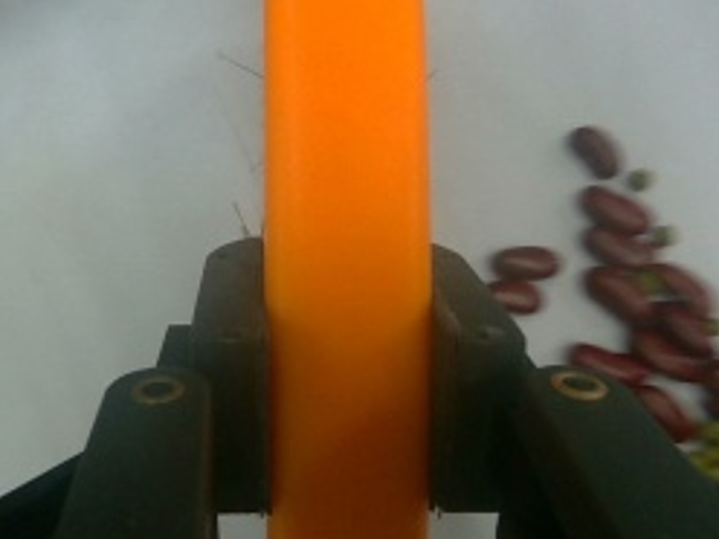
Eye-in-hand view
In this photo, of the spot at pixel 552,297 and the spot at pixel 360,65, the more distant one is the spot at pixel 552,297.
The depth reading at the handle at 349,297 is 0.070 meters.
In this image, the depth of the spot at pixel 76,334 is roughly 0.167 meters.
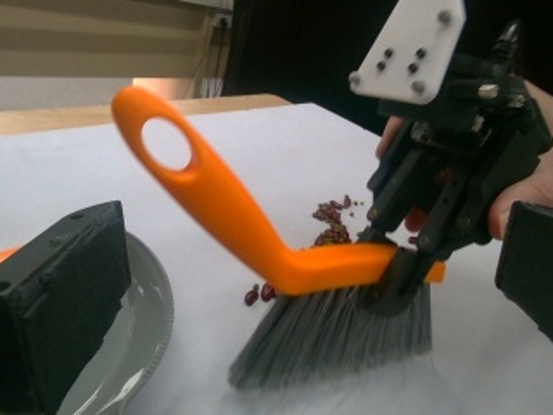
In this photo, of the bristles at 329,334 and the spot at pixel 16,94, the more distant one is the spot at pixel 16,94.
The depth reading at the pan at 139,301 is 0.225 meters.
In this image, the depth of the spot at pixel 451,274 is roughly 0.367 meters.
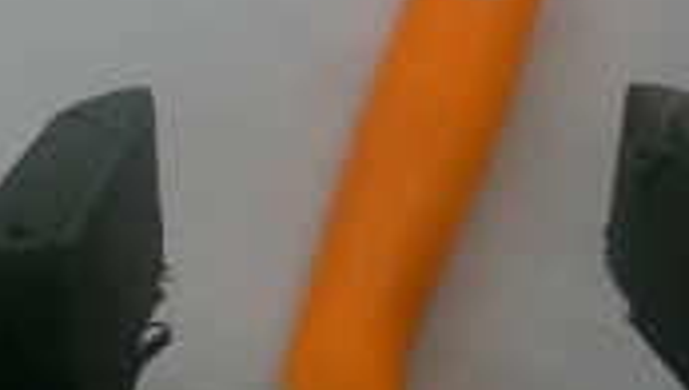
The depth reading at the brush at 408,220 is 0.148 meters.
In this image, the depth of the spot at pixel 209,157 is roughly 0.169 meters.
